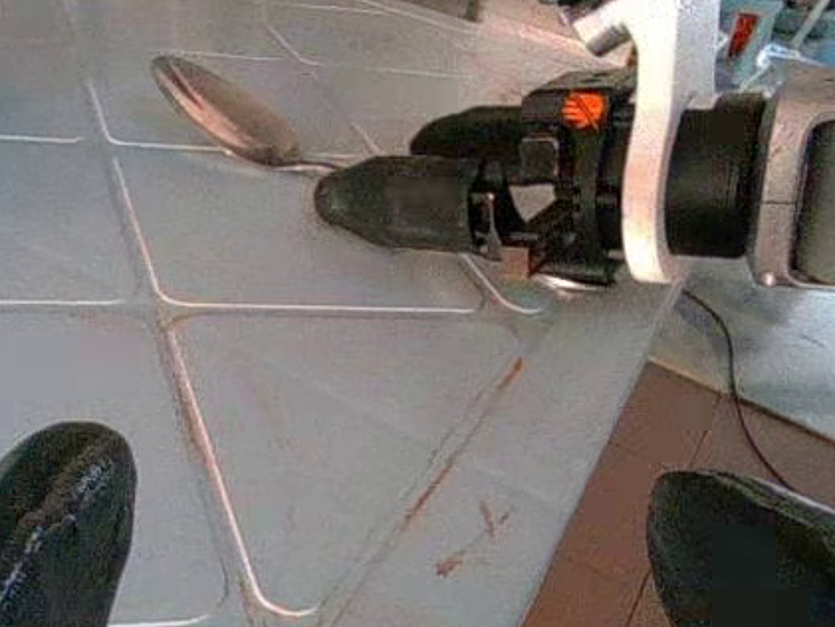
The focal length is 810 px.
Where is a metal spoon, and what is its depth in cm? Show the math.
Pixel: (244, 127)
Edge pixels: (154, 63), (310, 172)
Apparent span = sqrt((310 - 154)**2 + (172 - 63)**2) = 190 px
Real span ~ 7.2 cm
Distance from the camera = focal length * real span / apparent span = 810 * 7.2 / 190 = 30.7 cm
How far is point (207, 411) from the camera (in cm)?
20.5
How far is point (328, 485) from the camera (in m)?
0.193
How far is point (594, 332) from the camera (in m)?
0.258
